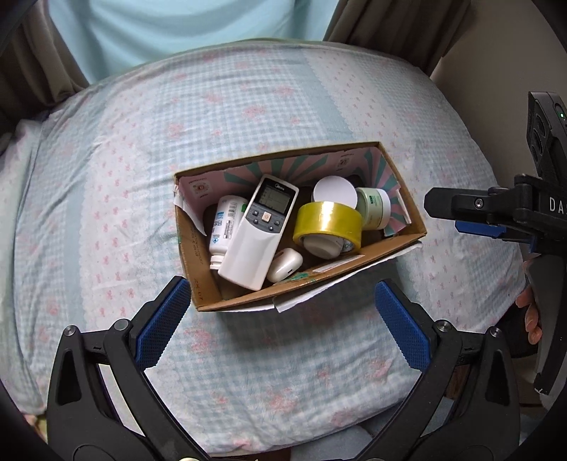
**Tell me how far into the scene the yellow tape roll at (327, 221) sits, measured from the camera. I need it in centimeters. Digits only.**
27

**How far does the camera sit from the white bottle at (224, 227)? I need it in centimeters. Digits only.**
29

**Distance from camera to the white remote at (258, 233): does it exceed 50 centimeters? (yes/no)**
no

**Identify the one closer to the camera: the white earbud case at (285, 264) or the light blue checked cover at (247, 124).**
white earbud case

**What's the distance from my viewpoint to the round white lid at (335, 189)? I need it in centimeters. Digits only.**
32

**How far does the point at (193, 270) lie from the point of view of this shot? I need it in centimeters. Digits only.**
23

